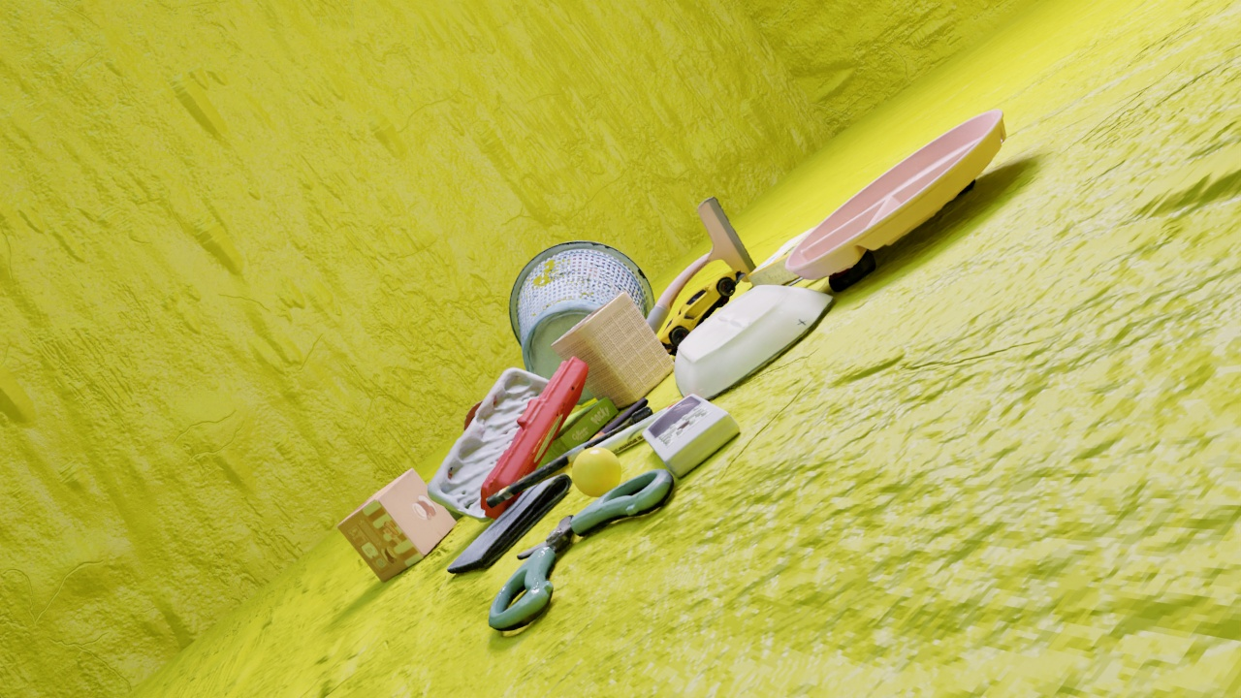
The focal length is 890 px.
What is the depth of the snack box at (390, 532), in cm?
111.5
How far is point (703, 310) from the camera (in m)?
1.091
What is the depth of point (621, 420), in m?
0.913
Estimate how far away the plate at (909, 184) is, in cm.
81.7
